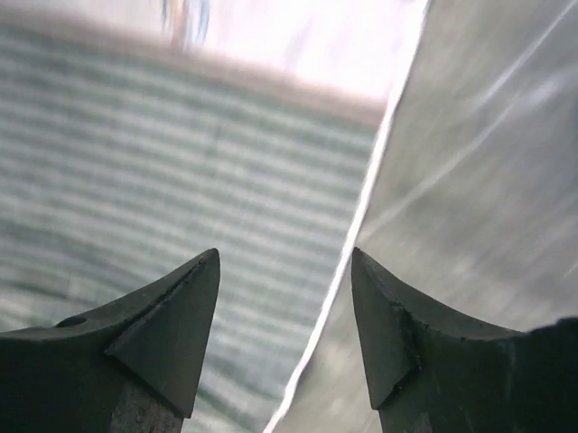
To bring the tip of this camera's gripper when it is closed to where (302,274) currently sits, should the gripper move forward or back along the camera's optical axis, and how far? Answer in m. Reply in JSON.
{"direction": "forward", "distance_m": 0.145}

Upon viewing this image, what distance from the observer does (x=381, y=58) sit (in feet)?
0.837

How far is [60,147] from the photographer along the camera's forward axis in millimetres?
296

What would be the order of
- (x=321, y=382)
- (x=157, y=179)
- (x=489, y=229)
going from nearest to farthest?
(x=489, y=229)
(x=157, y=179)
(x=321, y=382)

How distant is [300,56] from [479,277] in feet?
0.721

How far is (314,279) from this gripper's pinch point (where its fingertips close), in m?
0.150

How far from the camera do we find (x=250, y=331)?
0.310 metres

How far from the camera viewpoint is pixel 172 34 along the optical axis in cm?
26.8

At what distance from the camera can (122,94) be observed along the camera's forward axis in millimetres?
281

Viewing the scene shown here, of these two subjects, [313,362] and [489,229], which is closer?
[489,229]

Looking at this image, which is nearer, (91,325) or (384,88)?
(91,325)

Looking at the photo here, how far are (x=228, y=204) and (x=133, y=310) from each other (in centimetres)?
20.9

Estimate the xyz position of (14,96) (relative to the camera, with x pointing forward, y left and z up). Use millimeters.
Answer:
(291, 234, 99)

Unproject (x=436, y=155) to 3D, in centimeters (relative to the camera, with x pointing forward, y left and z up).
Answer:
(26.4, -10.5, 4.4)

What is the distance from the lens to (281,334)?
12.09 inches

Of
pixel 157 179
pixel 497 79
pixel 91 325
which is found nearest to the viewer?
pixel 91 325

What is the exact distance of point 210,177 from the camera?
0.286 metres

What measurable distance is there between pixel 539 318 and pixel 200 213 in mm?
287

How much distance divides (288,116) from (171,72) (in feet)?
0.321

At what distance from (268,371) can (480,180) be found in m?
0.238

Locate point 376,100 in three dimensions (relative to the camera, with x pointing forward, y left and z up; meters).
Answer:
(0.261, -0.059, 0.084)

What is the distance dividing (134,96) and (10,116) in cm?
11.3

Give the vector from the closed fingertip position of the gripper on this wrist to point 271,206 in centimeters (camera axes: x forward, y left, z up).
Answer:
(13.6, 1.5, 2.5)

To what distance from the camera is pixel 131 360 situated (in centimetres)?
7.1

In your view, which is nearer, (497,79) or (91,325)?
(91,325)

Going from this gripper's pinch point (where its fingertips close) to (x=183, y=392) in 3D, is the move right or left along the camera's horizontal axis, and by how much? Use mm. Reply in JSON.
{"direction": "left", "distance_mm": 27}

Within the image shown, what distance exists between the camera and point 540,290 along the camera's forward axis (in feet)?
0.904
